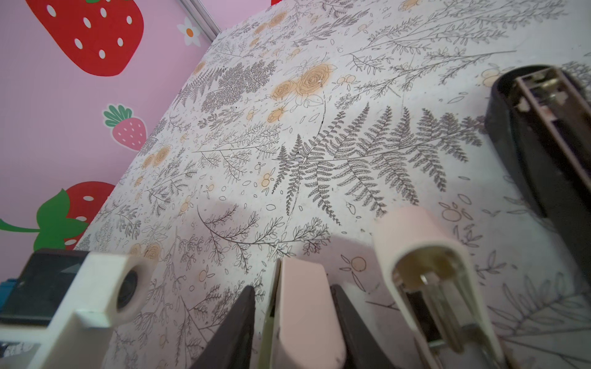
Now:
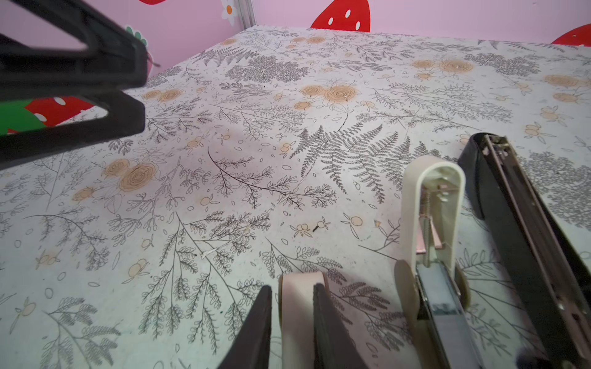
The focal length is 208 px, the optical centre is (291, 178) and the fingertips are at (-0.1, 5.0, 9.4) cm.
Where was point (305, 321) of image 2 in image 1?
out of view
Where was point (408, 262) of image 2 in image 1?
[425, 353]
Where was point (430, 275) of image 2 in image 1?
[464, 366]
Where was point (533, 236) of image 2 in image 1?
out of view
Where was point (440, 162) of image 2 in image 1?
[417, 238]
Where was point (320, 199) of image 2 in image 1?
[311, 241]
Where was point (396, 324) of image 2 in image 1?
out of view
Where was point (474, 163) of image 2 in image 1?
[508, 128]
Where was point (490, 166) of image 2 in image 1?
[536, 130]
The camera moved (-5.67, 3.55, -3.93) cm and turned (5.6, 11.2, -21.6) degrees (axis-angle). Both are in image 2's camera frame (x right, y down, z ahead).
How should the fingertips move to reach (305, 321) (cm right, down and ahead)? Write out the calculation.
Match in image 1: out of view, so can't triangulate
Depth ≈ 9.6 cm
Right of the camera ≈ 0.6 cm
Down from the camera ≈ 6.2 cm
From the fingertips = (right, down, depth) − fingertips = (0.6, 6.2, 9.6) − (-0.1, 5.0, 9.4) = (0.7, 1.2, 0.2) cm
Would closing now pinch that exact spot? maybe
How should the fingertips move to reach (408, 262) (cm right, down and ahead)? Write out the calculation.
Match in image 1: (425, 353)
Lens distortion: small
Corrected for the turn = (425, 353) rotated by (-5.6, -11.2, 21.6) degrees = (308, 408)
Parallax in y = 408 − 262 = 146 px
Pixels from centre = 408 − 178 = 230 px
Depth = (focal length × move down − pixels from centre × move ahead) / parallax = (208 × 3.55 − 230 × (-3.93)) / 146 = (738.4 − (-903.9)) / 146 = 1642.3 / 146 = 11.2 cm
Right of the camera ≈ 6.3 cm
Down from the camera ≈ 4.3 cm
From the fingertips = (right, down, depth) − fingertips = (6.3, 4.3, 11.2) − (-0.1, 5.0, 9.4) = (6.4, -0.7, 1.8) cm
Would closing now pinch that exact spot? no
